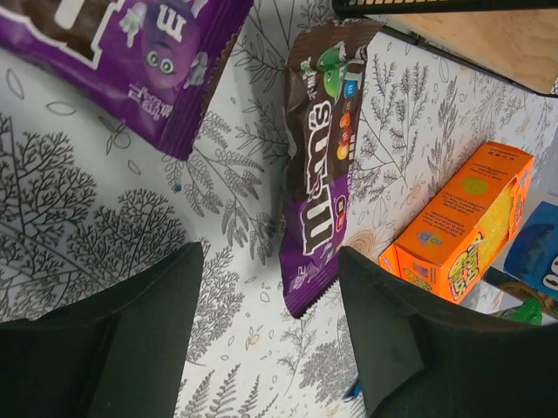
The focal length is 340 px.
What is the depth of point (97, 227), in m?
0.124
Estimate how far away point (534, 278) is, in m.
0.379
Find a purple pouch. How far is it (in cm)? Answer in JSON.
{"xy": [326, 63], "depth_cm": 13.8}
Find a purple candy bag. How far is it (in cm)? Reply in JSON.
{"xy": [144, 57], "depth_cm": 9.8}
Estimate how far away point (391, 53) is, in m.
0.181
